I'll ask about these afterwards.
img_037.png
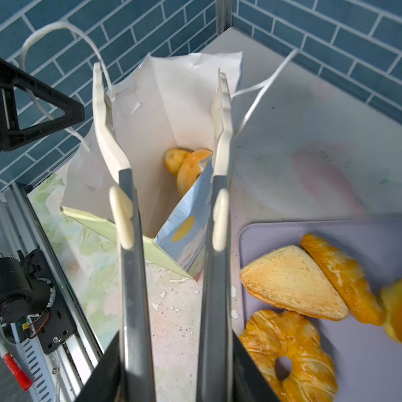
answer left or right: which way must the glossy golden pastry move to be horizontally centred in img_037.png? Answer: left
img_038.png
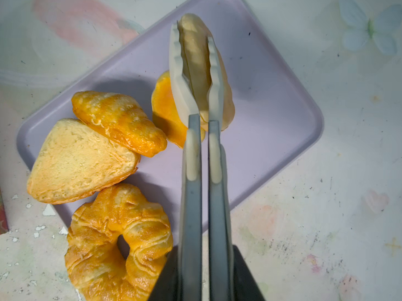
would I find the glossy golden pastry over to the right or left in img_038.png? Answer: left
